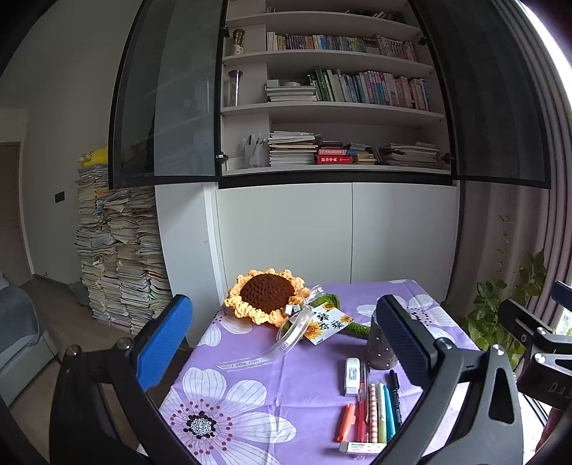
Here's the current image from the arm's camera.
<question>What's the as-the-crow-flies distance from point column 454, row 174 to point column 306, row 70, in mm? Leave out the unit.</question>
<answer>840</answer>
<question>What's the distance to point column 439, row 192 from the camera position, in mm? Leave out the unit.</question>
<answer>758</answer>
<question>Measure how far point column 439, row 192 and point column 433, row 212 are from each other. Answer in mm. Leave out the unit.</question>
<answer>90</answer>
